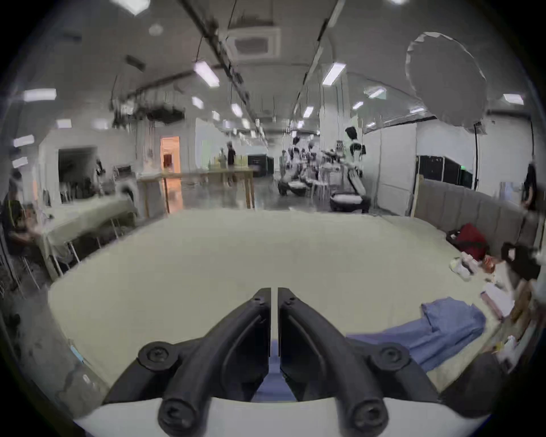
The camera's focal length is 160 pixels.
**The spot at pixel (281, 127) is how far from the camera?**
7.065 metres

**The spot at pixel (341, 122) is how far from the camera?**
4.981 metres

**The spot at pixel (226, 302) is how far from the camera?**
0.339 metres

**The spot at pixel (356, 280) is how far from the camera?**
0.419 metres

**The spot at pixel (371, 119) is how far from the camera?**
6.170 metres

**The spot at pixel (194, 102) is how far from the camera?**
5.866 metres

